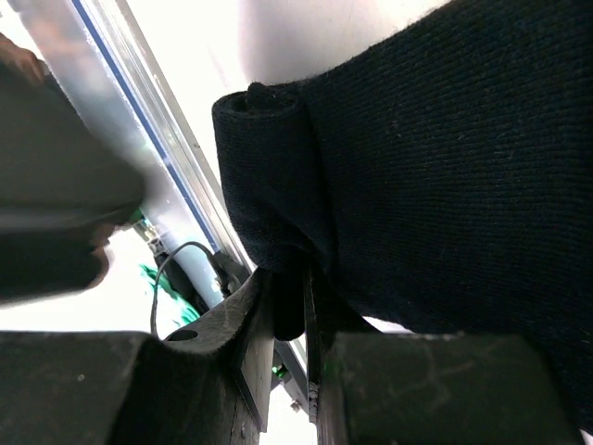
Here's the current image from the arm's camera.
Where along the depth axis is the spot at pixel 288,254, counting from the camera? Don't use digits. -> thirteen centimetres
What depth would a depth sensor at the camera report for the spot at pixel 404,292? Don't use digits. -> eleven centimetres
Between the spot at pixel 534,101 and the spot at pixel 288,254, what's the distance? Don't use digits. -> nine centimetres
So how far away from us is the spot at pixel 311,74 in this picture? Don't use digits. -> ten centimetres
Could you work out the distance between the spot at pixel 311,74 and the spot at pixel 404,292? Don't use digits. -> seven centimetres
